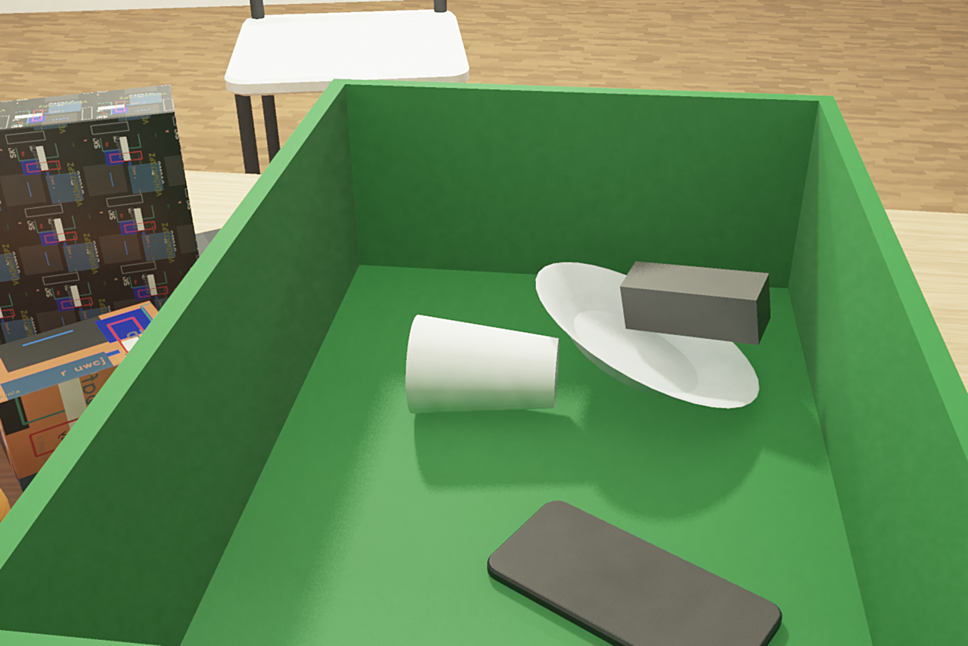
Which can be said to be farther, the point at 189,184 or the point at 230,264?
the point at 189,184

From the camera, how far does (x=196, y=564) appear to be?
0.592m

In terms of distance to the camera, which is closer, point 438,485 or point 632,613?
point 632,613

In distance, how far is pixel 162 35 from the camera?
144.07 inches

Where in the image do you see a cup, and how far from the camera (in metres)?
(478,368), 0.711 metres

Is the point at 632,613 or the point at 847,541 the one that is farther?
the point at 847,541

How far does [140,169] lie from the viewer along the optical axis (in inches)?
29.07

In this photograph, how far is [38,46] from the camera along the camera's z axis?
356.6cm

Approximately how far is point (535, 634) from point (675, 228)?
1.367ft

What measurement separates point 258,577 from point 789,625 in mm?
305

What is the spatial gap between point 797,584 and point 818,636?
39 mm

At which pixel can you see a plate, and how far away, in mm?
[640,352], 775 mm

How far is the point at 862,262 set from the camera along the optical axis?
64.6cm

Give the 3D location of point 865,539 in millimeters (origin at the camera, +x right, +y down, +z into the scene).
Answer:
(217, 123, 600)

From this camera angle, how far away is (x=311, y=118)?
79.0cm

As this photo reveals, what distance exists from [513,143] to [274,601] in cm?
42.8

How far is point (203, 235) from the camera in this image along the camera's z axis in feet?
3.015

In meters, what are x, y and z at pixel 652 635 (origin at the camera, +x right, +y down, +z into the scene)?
(0.091, 0.169, 0.569)

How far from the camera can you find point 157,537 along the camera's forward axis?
537mm
